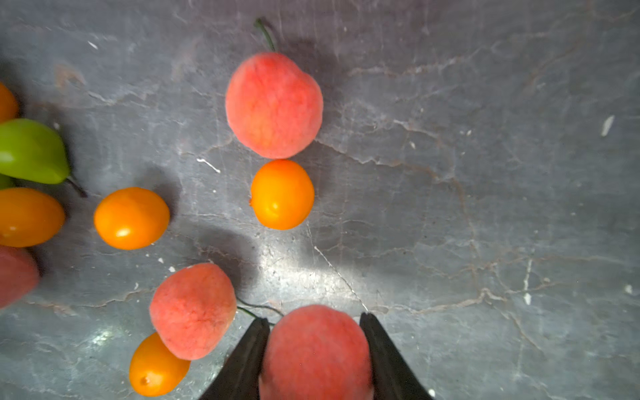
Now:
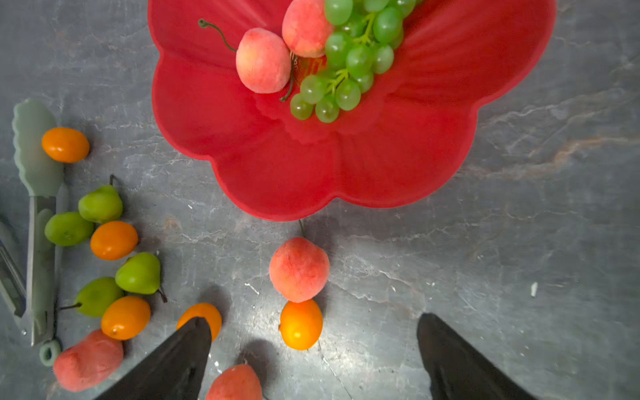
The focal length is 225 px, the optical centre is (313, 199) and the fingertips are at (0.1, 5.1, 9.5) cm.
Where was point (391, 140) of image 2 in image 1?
out of view
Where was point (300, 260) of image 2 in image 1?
[276, 75]
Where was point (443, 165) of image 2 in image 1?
out of view
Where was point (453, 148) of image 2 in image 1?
out of view
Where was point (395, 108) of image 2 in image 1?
out of view
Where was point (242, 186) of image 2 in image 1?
out of view
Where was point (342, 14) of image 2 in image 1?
out of view
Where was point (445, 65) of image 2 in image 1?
out of view
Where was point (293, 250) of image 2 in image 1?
[262, 59]
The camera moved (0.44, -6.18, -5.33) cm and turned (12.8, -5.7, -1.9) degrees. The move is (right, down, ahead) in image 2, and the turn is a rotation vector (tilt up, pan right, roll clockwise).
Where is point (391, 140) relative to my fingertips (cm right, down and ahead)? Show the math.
In image 1: out of view, so can't triangulate
Depth by eye ≈ 16.1 cm
Right of the camera ≈ 5.6 cm
Down from the camera ≈ -3.9 cm
Offset = (right, down, depth) − fingertips = (5.6, -3.9, 16.1) − (0.1, 5.1, 9.5) = (5.5, -9.0, 6.6) cm
If I closed now, would that point be between the fingertips? no
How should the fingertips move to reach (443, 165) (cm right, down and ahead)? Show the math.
In image 1: out of view, so can't triangulate
Depth by eye ≈ 12.3 cm
Right of the camera = (x − centre x) × depth / focal length = (443 − 313) × 12.3 / 225 = 7.1 cm
Down from the camera = (y − centre y) × depth / focal length = (165 − 199) × 12.3 / 225 = -1.9 cm
Offset = (right, down, depth) − fingertips = (7.1, -1.9, 12.3) − (0.1, 5.1, 9.5) = (7.0, -7.0, 2.8) cm
If I closed now, would that point be between the fingertips? no
